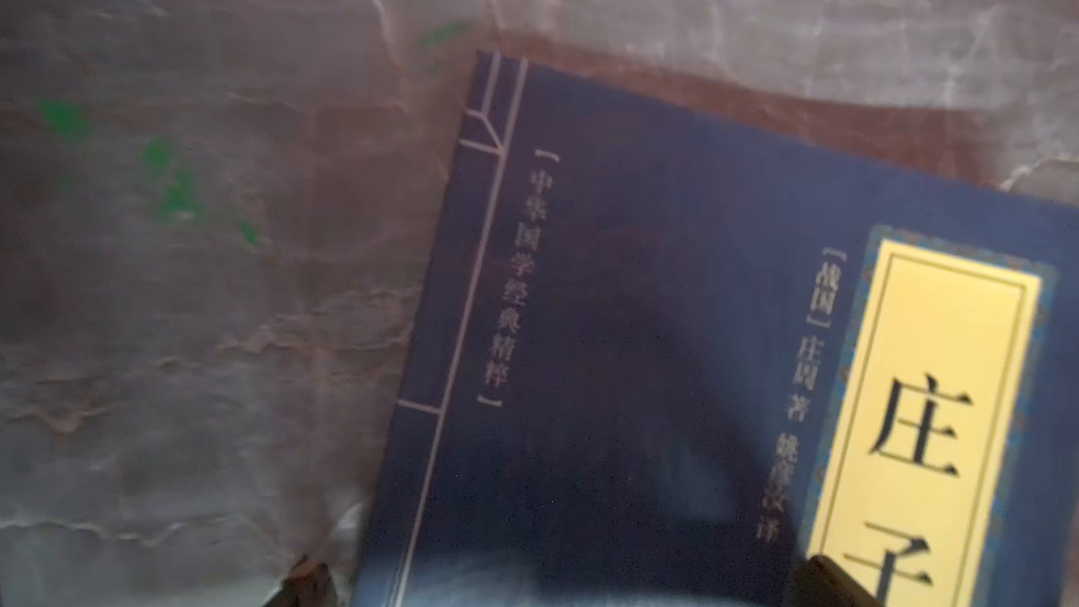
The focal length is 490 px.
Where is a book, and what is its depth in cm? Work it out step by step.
Pixel: (758, 349)
Edge pixels: (400, 396), (1066, 543)
Size in the image = √((1066 − 400)² + (543 − 396)²) = 682 px
Real size ≈ 14.2 cm
Depth = focal length × real size ÷ size in the image = 490 × 14.2 ÷ 682 = 10.2 cm
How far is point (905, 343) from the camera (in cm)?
10.2
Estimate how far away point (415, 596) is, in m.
0.10
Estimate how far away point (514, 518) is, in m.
0.10
